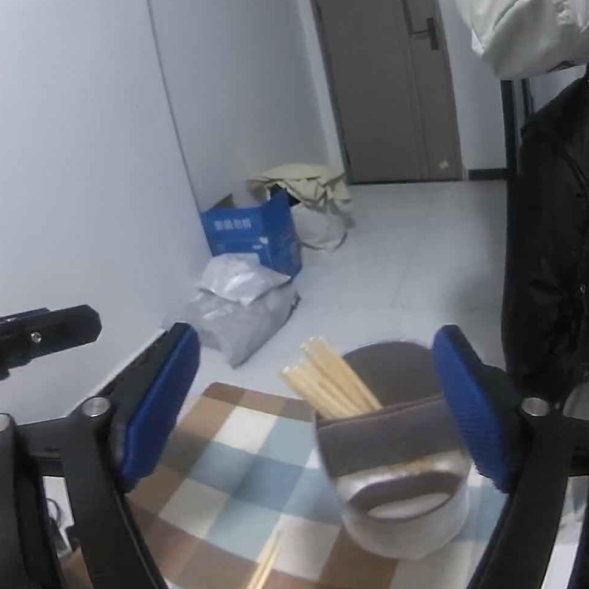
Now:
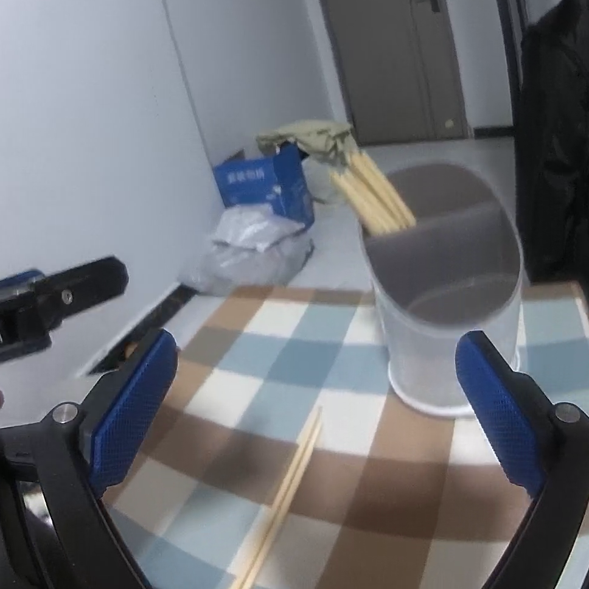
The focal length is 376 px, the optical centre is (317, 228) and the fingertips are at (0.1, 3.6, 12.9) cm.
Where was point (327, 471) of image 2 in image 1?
out of view
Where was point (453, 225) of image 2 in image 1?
[407, 414]
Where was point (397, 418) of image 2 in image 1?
[346, 551]
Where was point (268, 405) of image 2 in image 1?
[233, 520]
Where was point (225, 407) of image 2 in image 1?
[193, 517]
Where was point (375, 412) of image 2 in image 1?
[328, 545]
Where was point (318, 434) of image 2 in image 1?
[276, 558]
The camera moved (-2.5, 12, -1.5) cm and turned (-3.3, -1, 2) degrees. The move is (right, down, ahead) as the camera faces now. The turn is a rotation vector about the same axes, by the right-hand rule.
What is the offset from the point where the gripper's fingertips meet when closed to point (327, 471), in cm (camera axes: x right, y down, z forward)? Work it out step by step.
Match in image 1: out of view, so can't triangulate
Estimated depth ≈ 24.4 cm
Right of the camera ≈ 0.7 cm
Down from the camera ≈ 18.6 cm
Offset = (right, down, depth) − fingertips = (0.7, 18.6, 24.4) − (0.1, 3.6, 12.9) = (0.6, 15.0, 11.5) cm
Would closing now pinch that exact spot? no
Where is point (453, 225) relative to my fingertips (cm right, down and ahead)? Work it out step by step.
Match in image 1: (407, 414)
Lens distortion: too large to triangulate
Estimated depth ≈ 26.1 cm
Right of the camera ≈ 9.9 cm
Down from the camera ≈ -0.2 cm
Offset = (right, down, depth) − fingertips = (9.9, -0.2, 26.1) − (0.1, 3.6, 12.9) = (9.8, -3.8, 13.2) cm
Would closing now pinch that exact spot? no
